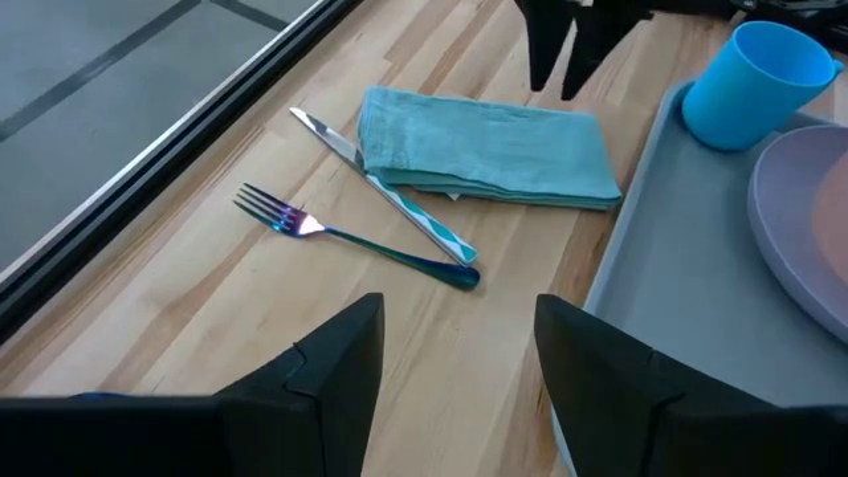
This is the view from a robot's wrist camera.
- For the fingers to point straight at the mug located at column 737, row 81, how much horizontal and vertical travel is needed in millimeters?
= right: 266 / up: 61
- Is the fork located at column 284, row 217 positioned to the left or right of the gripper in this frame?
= left
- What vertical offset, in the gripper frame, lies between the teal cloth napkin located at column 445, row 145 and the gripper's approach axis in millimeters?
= up: 3
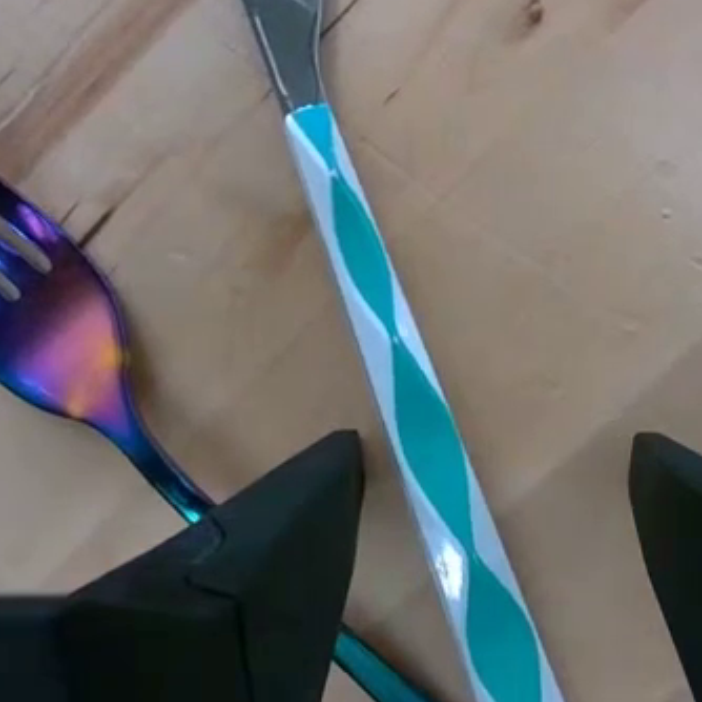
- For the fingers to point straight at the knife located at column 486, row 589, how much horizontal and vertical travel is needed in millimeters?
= left: 3 / down: 17
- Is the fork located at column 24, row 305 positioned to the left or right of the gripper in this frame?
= left
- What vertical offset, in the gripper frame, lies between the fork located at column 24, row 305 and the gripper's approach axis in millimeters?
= up: 27
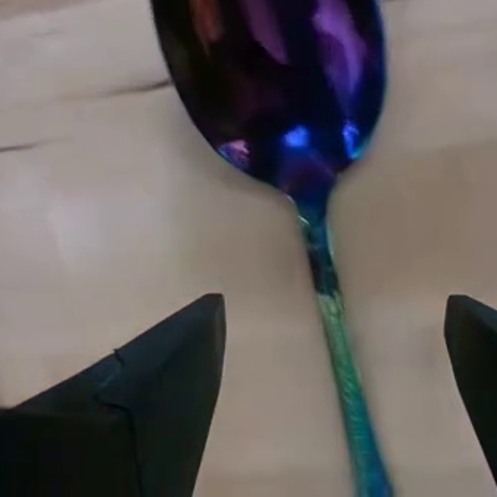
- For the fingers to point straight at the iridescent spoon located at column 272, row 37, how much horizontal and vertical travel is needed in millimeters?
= left: 16 / up: 61
